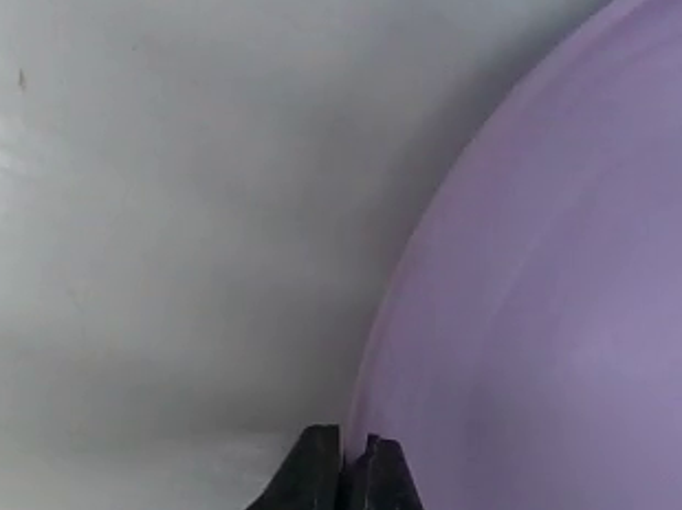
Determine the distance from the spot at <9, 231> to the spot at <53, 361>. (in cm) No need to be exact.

~2 cm

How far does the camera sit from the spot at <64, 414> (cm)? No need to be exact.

~14 cm

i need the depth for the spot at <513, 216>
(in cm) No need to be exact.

~15 cm

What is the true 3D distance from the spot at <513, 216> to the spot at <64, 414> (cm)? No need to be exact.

~8 cm

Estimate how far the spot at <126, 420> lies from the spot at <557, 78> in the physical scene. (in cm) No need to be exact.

~9 cm

